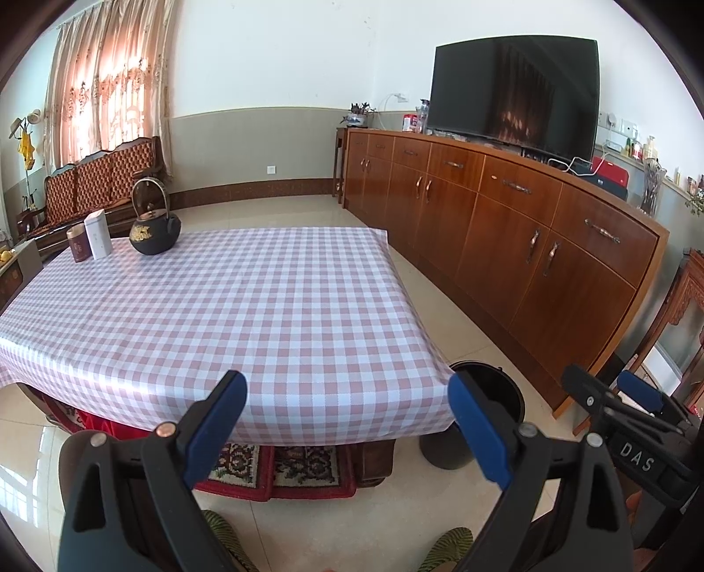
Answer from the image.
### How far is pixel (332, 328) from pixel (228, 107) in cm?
268.6 centimetres

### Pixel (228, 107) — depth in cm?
192.4 centimetres

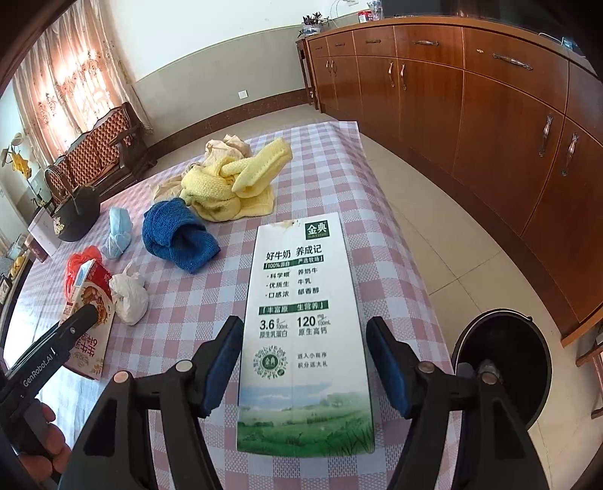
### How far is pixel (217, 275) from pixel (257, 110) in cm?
253.6 centimetres

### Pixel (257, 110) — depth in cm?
207.9 centimetres

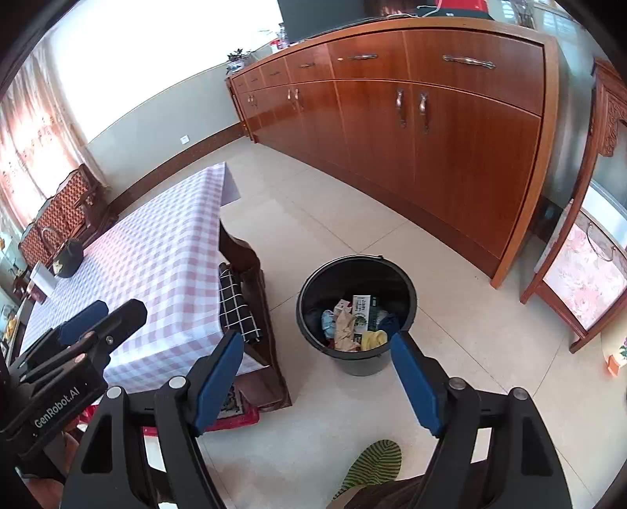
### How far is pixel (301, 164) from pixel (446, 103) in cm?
114.5 centimetres

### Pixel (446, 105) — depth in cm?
44.8 centimetres

